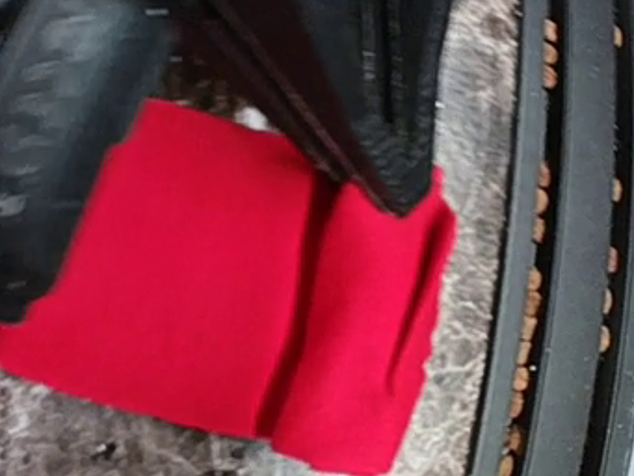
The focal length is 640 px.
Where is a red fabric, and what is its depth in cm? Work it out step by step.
Pixel: (237, 298)
Endpoints: (171, 421), (258, 132)
Span in pixels = √((258 − 171)² + (421 − 132)²) = 302 px
Physical span ≈ 7.7 cm
Distance from the camera = focal length × physical span / span in pixels = 640 × 7.7 / 302 = 16.3 cm
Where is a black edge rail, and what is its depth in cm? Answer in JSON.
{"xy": [582, 112], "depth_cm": 19.4}
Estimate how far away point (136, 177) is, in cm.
15.9
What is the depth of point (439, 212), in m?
0.157
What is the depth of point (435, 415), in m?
0.166
